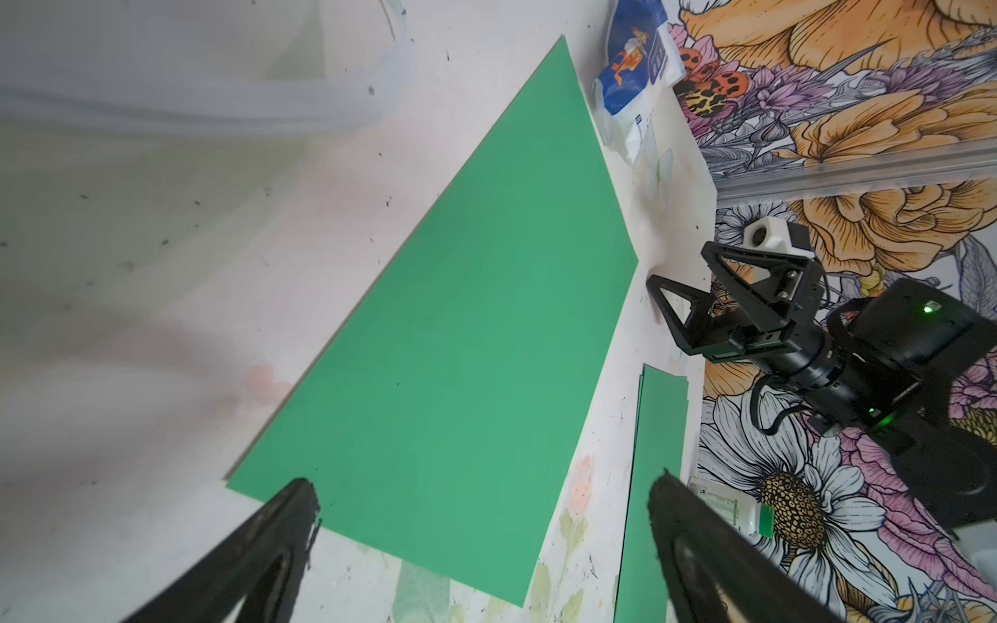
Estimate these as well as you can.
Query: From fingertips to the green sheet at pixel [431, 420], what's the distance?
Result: Around 7.6 cm, I'd say.
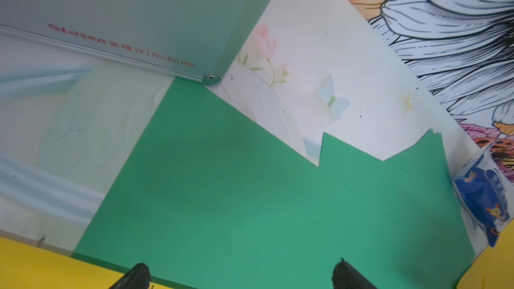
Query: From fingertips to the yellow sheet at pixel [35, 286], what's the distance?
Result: Around 11.0 cm, I'd say.
